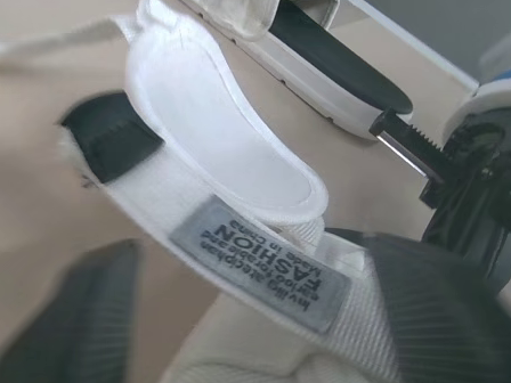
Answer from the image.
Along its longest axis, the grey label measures 3.6 centimetres.
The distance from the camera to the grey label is 9.1 centimetres.
